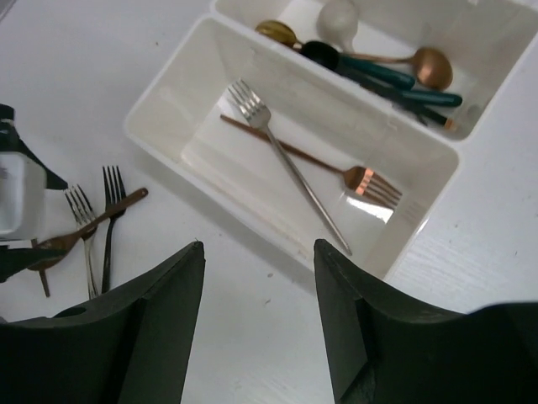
After going 4.8 inches forward, am I still short of the silver fork @ (253, 108)? yes
In the approach direction, what's the distance between the fingertips and the dark fork @ (114, 189), in inches? 7.3 inches
Distance the end effector must still advance to draw even with the copper fork @ (361, 180), in inches? 6.0 inches
How far left or right should I steer the arm to line up with the silver fork @ (253, 108), in inches? left: 0.5 inches
Sideways move to line up with the copper fork @ (361, 180), please. (in inches) right: 3.9 inches
left/right distance from the fingertips to the dark fork @ (114, 189)
(in inches) left: 7.0 inches
